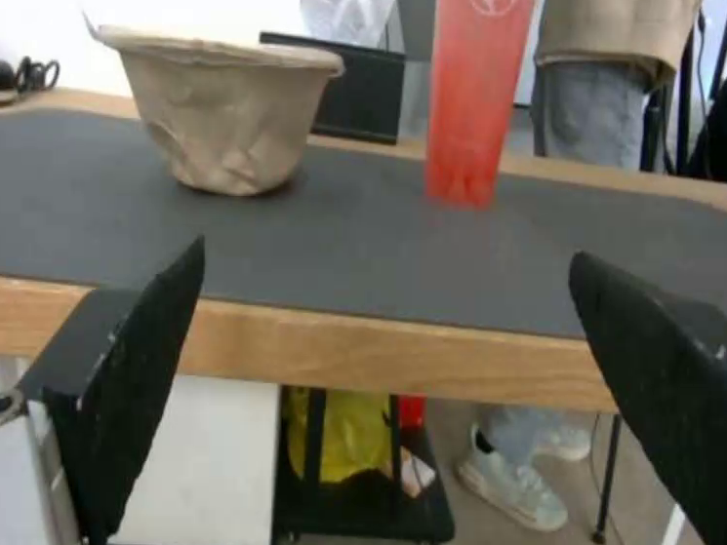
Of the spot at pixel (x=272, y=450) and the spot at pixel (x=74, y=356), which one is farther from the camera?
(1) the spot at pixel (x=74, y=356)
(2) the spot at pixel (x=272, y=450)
(2)

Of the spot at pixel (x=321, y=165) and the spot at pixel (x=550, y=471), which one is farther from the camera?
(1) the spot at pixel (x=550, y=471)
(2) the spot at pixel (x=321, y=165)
(1)

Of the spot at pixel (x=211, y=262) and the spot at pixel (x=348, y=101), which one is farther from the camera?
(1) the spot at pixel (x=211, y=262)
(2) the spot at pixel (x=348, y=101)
(2)

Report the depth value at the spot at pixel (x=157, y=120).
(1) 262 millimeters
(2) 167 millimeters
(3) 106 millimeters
(1)

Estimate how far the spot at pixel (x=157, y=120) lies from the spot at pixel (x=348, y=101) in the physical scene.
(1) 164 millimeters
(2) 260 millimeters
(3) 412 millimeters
(3)

